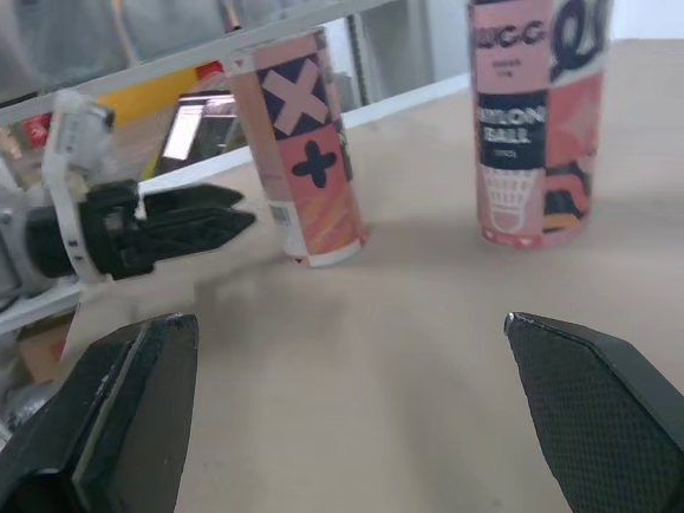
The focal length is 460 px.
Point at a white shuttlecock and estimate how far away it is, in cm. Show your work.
Position in the image: (509, 186)
Edges: (507, 233), (511, 171)
Size in pixels = √((511 − 507)² + (233 − 171)²) = 62 px
Real size ≈ 3.8 cm
Distance from the camera = focal length × real size ÷ size in pixels = 460 × 3.8 ÷ 62 = 28.2 cm
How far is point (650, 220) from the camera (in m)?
0.262
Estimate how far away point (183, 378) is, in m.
0.086
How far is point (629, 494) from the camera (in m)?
0.064
